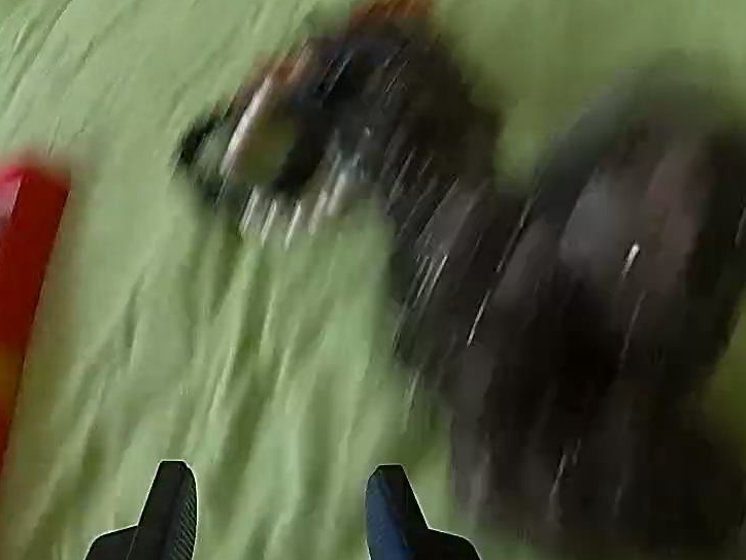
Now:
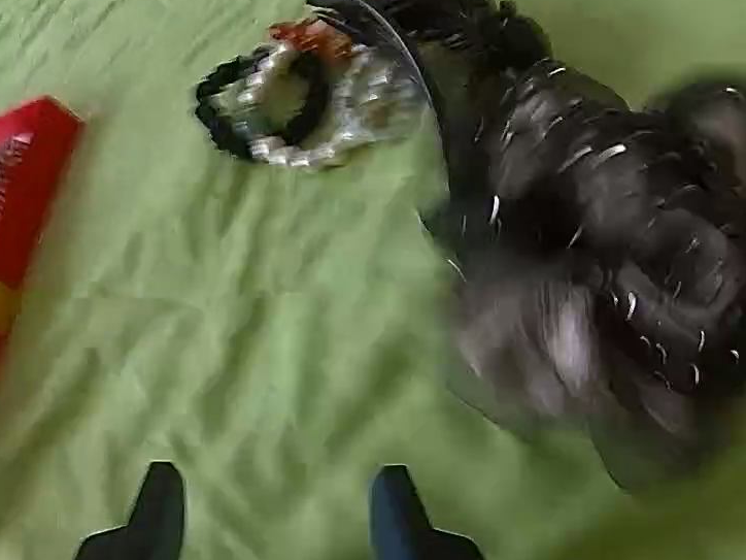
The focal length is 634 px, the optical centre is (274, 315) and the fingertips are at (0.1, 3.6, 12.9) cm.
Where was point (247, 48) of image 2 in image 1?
[232, 85]
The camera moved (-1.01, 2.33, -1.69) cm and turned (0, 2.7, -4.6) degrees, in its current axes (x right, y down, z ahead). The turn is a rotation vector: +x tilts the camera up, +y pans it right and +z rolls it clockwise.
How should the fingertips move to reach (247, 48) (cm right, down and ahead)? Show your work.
Match in image 1: (232, 85)
Lens distortion: too large to triangulate
Estimated depth ≈ 27.3 cm
Right of the camera ≈ -1.2 cm
Down from the camera ≈ -12.2 cm
Offset = (right, down, depth) - fingertips = (-1.2, -12.2, 27.3) - (0.1, 3.6, 12.9) = (-1.3, -15.8, 14.4) cm
Between the fingers? no
